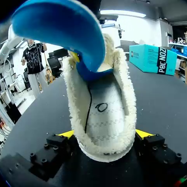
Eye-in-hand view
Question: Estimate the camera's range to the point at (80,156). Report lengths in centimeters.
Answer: 7.8 centimeters.

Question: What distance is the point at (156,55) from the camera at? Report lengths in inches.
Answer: 10.9 inches.

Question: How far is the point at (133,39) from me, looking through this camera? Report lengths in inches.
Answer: 98.6 inches.

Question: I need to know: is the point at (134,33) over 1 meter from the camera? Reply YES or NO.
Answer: YES.

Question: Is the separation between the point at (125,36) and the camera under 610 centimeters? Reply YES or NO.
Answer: YES.

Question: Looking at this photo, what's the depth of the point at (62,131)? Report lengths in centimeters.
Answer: 12.2 centimeters.

